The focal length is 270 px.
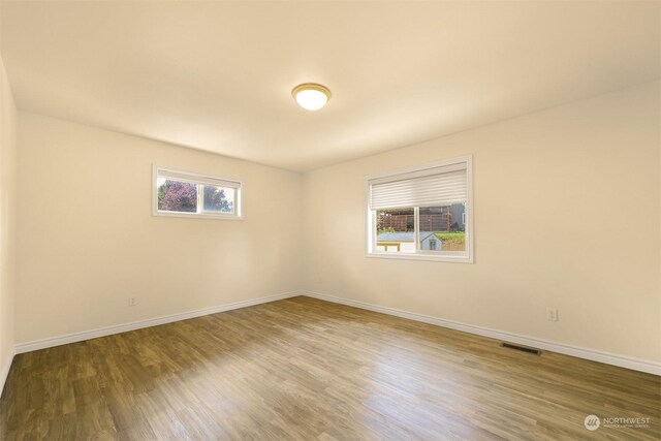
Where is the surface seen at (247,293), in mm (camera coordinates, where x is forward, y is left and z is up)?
(4660, 1453, -1281)

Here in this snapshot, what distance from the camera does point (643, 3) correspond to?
1562 mm

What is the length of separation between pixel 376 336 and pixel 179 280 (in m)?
2.89

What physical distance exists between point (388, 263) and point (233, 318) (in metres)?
2.47

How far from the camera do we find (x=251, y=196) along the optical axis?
4.80m

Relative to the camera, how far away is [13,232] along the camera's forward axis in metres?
2.62

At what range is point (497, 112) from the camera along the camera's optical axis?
2902 millimetres

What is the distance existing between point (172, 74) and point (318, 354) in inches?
113

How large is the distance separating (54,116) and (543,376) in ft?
18.0

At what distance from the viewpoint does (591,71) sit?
2197 mm

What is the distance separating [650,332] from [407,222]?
2.59 m

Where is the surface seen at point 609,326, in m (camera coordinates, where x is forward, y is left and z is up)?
(2.48, -2.60, -0.99)

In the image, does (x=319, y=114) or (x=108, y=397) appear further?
(x=319, y=114)

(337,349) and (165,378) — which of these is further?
(337,349)

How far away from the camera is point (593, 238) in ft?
8.43

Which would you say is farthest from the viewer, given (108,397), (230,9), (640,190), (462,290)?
(462,290)

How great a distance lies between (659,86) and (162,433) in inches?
183

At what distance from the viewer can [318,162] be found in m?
4.88

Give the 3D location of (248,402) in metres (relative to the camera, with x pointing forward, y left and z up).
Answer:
(1.94, 0.60, -1.32)

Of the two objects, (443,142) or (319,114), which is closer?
(319,114)

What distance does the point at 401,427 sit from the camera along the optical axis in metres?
1.68

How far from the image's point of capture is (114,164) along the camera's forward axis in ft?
11.0

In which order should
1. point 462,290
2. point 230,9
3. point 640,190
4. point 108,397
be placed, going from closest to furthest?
point 230,9 → point 108,397 → point 640,190 → point 462,290
